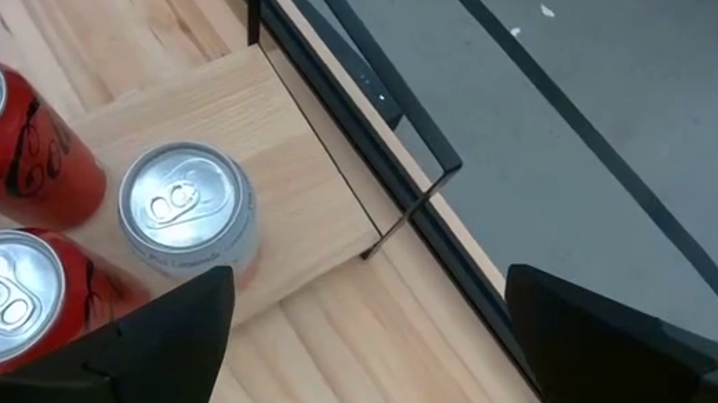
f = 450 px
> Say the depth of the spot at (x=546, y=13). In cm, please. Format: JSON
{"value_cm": 168.0}
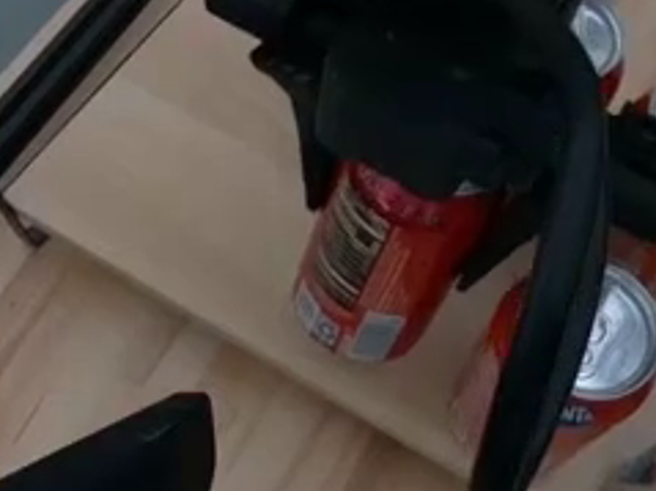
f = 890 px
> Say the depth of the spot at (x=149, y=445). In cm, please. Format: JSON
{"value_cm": 9.1}
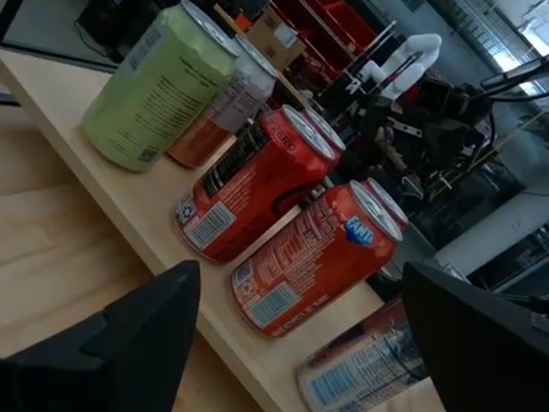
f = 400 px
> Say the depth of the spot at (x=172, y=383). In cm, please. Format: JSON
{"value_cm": 8.5}
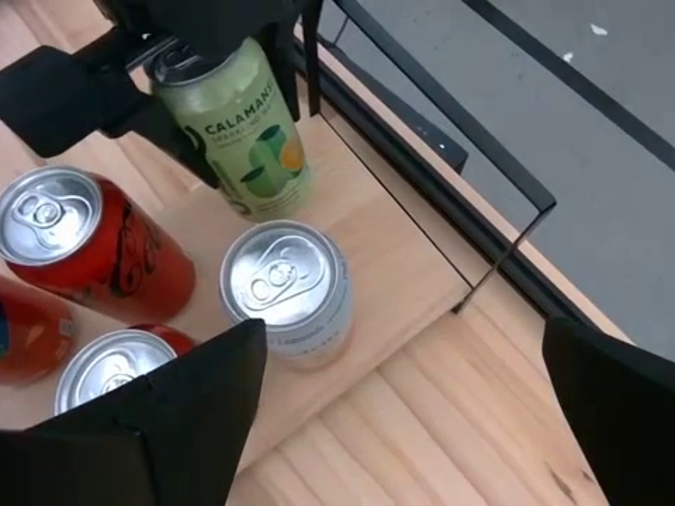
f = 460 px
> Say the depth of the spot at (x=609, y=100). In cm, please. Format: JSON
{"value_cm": 143.2}
